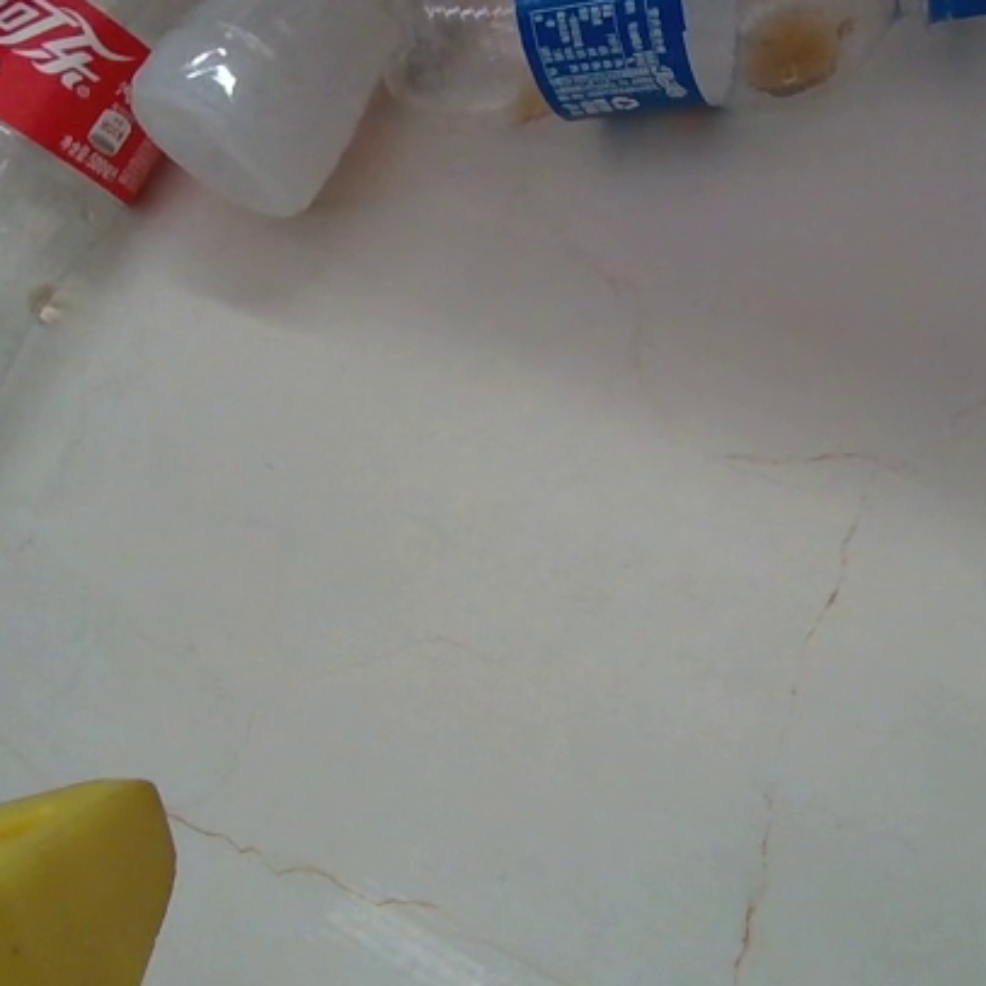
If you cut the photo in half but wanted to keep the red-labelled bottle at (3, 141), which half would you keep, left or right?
left
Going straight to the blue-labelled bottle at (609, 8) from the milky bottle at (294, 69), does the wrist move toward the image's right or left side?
right
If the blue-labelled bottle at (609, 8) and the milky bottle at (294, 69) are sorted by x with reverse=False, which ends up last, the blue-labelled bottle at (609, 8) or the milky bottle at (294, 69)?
the blue-labelled bottle
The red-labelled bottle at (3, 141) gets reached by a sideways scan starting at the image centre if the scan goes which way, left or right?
left
